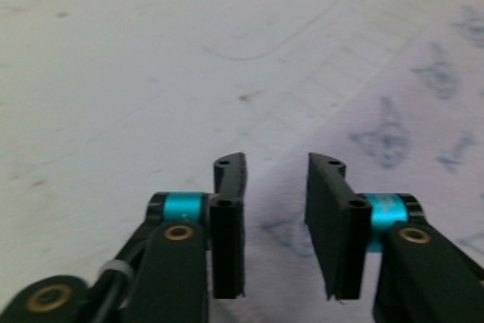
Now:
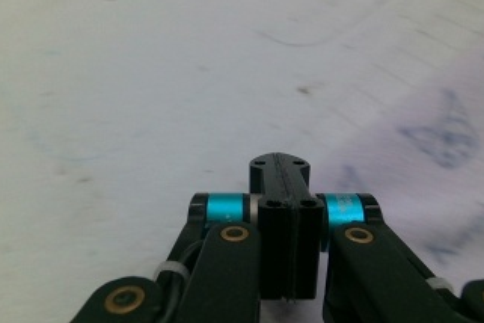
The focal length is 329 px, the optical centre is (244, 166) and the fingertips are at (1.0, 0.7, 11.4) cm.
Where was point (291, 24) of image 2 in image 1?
[233, 41]
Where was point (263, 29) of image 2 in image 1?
[207, 45]
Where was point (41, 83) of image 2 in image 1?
out of view
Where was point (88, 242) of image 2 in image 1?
[42, 240]
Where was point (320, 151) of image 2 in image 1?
[259, 151]
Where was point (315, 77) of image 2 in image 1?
[255, 87]
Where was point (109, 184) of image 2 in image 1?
[63, 187]
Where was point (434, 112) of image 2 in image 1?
[376, 117]
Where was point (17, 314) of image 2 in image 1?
out of view
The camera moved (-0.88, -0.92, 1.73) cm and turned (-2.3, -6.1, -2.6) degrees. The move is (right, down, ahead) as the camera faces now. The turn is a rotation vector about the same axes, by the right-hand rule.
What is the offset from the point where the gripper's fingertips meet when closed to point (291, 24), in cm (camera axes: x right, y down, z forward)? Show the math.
Match in image 1: (233, 41)
Lens distortion: small
With the camera's turn undone = (233, 41) rotated by (2.3, 6.1, 2.6) degrees = (274, 26)
Disparity in x = 274 − 291 = -17 px
Pixels from centre = 274 − 244 = 30 px
Depth = (focal length × move right − pixels from centre × move ahead) / disparity = (329 × (-0.88) − 30 × 1.73) / (-17) = (-289.52 − 51.9) / (-17) = -341.42 / (-17) = 20.1 cm
Right of the camera = (x − centre x) × depth / focal length = (291 − 244) × 20.1 / 329 = 2.9 cm
Down from the camera = (y − centre y) × depth / focal length = (24 − 166) × 20.1 / 329 = -8.7 cm
From the fingertips = (right, down, depth) − fingertips = (2.9, -8.7, 20.1) − (1.0, 0.7, 11.4) = (1.9, -9.4, 8.7) cm
Between the fingers? no
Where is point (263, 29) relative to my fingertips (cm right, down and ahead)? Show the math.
Match in image 1: (207, 45)
Lens distortion: small
With the camera's turn undone = (207, 45) rotated by (2.3, 6.1, 2.6) degrees = (248, 30)
Disparity in x = 248 − 263 = -15 px
Pixels from centre = 248 − 244 = 4 px
Depth = (focal length × move right − pixels from centre × move ahead) / disparity = (329 × (-0.88) − 4 × 1.73) / (-15) = (-289.52 − 6.92) / (-15) = -296.44 / (-15) = 19.8 cm
Right of the camera = (x − centre x) × depth / focal length = (263 − 244) × 19.8 / 329 = 1.1 cm
Down from the camera = (y − centre y) × depth / focal length = (29 − 166) × 19.8 / 329 = -8.2 cm
From the fingertips = (right, down, depth) − fingertips = (1.1, -8.2, 19.8) − (1.0, 0.7, 11.4) = (0.1, -8.9, 8.4) cm
Between the fingers? no
